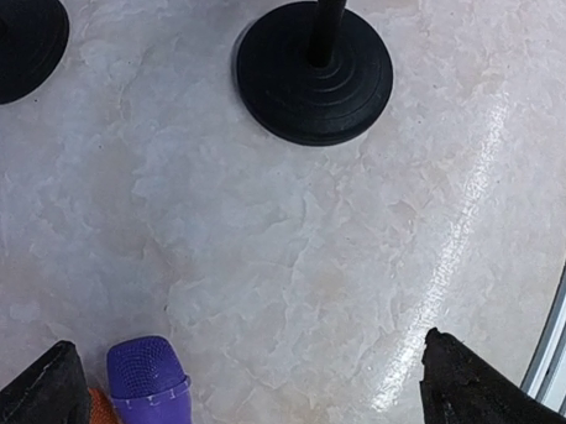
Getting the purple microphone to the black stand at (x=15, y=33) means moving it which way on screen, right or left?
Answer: left
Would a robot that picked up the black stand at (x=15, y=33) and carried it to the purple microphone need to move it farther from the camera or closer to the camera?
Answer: closer
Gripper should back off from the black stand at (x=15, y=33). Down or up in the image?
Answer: down
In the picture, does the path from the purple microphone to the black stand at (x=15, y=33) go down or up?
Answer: up
